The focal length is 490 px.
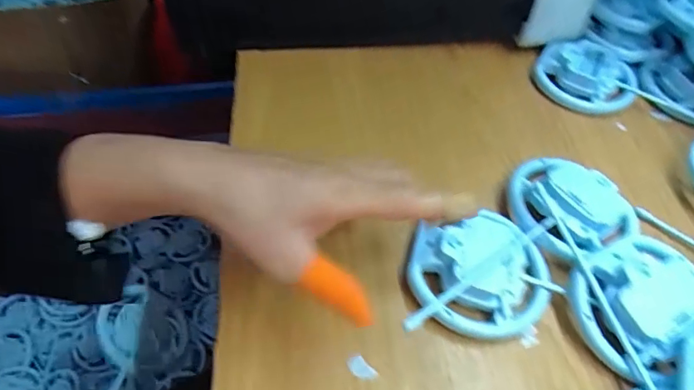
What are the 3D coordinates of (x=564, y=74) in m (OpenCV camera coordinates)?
(0.230, -0.128, 0.518)

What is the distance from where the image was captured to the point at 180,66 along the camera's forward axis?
109.3 cm

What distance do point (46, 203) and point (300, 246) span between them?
0.537 ft

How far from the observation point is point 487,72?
0.583 metres

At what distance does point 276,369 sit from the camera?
309 mm

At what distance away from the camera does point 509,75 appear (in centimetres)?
58.2

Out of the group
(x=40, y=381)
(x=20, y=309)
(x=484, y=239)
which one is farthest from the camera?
(x=20, y=309)

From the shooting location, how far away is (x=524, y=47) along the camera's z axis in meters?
0.565

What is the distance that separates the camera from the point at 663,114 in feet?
1.704

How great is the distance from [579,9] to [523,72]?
0.086 metres

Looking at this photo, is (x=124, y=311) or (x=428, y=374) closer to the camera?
(x=428, y=374)

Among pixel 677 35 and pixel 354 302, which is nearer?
pixel 354 302

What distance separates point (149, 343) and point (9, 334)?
68.4cm

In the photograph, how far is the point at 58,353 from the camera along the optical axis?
95.7 centimetres

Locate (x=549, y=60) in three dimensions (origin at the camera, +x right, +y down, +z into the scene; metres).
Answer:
(0.223, -0.147, 0.538)

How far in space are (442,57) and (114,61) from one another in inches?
32.57

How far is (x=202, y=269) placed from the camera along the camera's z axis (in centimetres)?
109.8

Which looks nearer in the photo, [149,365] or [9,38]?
[149,365]

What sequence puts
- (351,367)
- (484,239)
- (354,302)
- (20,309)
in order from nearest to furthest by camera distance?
1. (354,302)
2. (351,367)
3. (484,239)
4. (20,309)

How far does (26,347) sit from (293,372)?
940 millimetres

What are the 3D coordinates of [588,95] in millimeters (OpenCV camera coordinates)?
(253, -104, 513)

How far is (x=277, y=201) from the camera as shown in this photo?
25.6 cm

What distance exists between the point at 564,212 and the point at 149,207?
303 millimetres
